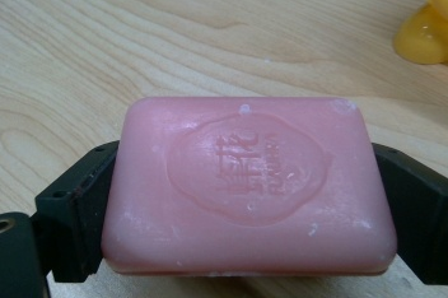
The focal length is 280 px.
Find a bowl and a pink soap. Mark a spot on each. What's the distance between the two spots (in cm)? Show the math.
Bowl: pixel (443, 31), depth ~ 13.5 cm
Pink soap: pixel (248, 186), depth ~ 6.9 cm
Difference in the image plane ~ 12.2 cm
Depth difference = 13.5 - 6.9 = 6.6 cm
Total distance = sqrt(difference in the image plane**2 + depth difference**2) = sqrt(12.2**2 + 6.6**2) = 13.9 cm
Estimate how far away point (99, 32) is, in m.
0.165
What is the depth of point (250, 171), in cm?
7.1
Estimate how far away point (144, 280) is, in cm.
10.1
